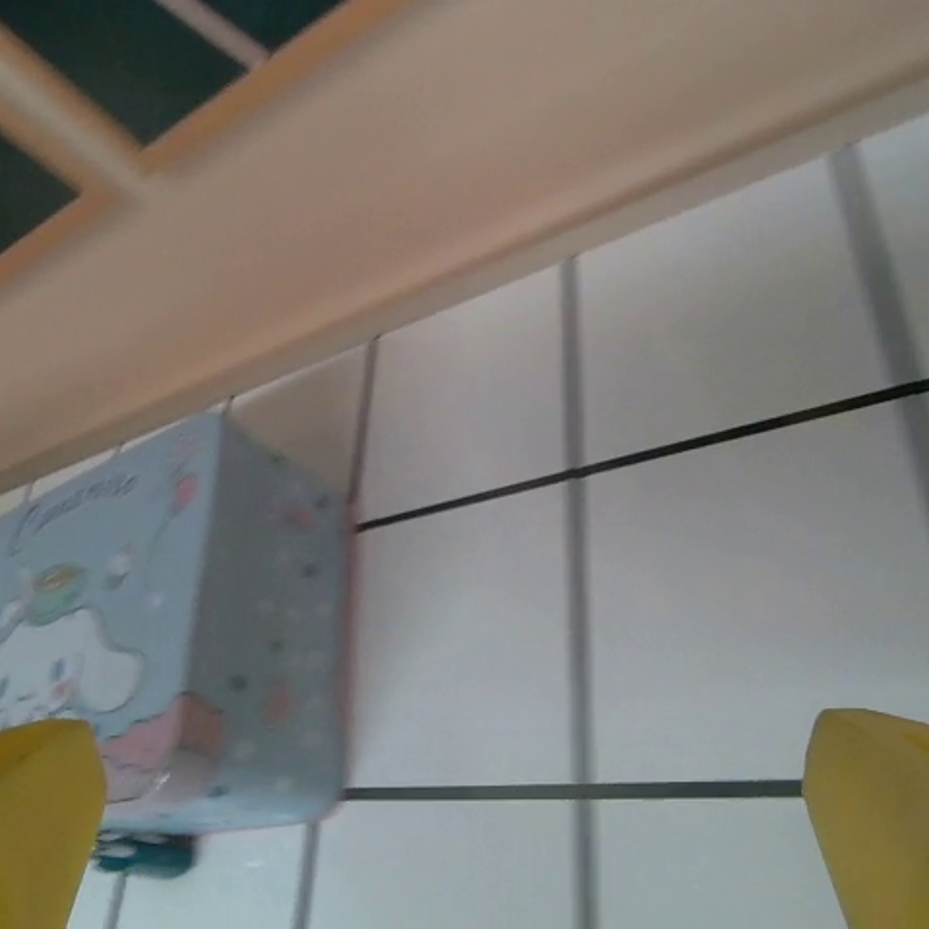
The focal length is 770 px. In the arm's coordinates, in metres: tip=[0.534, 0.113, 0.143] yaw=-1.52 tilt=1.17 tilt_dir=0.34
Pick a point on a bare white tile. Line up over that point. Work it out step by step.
Bare white tile: at (769, 591)
Where the gripper would land: (754, 874)
Offset right in the image ≈ 0.020 m
Offset up in the image ≈ 0.067 m
Image right, in the arm's axes = (cos(yaw), sin(yaw)) = (cos(-1.52), sin(-1.52)) = (0.051, -0.999)
Image up, in the arm's axes = (-sin(yaw), cos(yaw)) = (0.999, 0.051)
Move = offset right * image right + offset up * image up = 0.020 * (0.051, -0.999) + 0.067 * (0.999, 0.051) = (0.068, -0.017) m
New position = tip + move = (0.534, 0.113) + (0.068, -0.017) = (0.602, 0.096) m
Length of the move = sqrt(0.068^2 + (-0.017)^2) = 0.070 m
Lined up before the move (within 0.02 m)? 0.070 >= 0.02, so no
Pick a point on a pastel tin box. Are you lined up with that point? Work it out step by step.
Pastel tin box: at (157, 600)
Where the gripper would land: (754, 874)
Offset right in the image ≈ -0.141 m
Offset up in the image ≈ 0.079 m
Image right, in the arm's axes = (cos(yaw), sin(yaw)) = (cos(-1.52), sin(-1.52)) = (0.051, -0.999)
Image up, in the arm's axes = (-sin(yaw), cos(yaw)) = (0.999, 0.051)
Move = offset right * image right + offset up * image up = -0.141 * (0.051, -0.999) + 0.079 * (0.999, 0.051) = (0.072, 0.145) m
New position = tip + move = (0.534, 0.113) + (0.072, 0.145) = (0.606, 0.258) m
Length of the move = sqrt(0.072^2 + 0.145^2) = 0.162 m
Lined up (within 0.02 m)? 0.162 >= 0.02, so no
